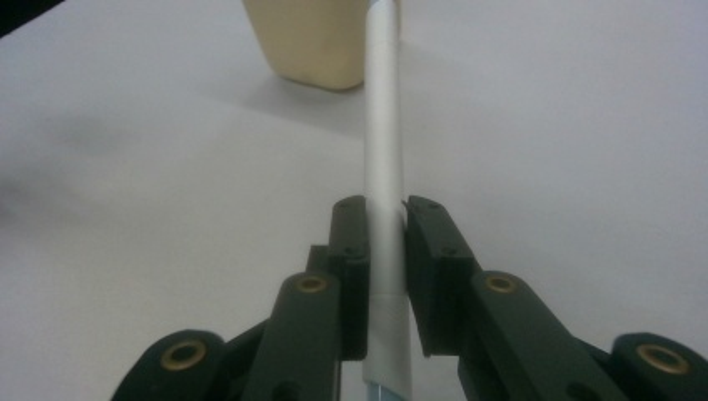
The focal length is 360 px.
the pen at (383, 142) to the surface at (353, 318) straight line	45mm
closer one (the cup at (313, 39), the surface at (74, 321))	the surface at (74, 321)
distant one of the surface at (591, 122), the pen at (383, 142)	the surface at (591, 122)
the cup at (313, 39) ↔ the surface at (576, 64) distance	169mm
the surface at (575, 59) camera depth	236mm
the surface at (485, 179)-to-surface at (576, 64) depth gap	41mm
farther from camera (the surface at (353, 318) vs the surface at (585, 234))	the surface at (585, 234)
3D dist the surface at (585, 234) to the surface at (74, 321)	250mm
